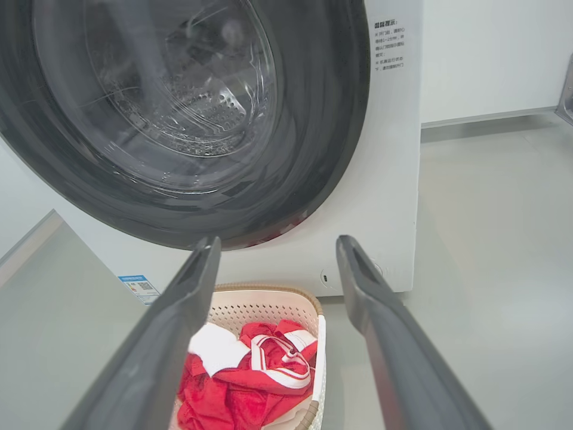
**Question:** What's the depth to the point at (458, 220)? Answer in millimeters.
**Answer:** ~730 millimeters

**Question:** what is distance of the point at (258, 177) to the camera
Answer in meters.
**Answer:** ~0.428 meters

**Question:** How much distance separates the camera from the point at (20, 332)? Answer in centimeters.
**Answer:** ~79.5 centimeters

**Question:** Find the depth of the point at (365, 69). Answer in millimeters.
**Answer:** ~323 millimeters

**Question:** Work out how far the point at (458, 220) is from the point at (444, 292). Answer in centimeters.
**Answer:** ~23.3 centimeters

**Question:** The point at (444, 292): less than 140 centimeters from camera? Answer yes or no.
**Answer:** yes

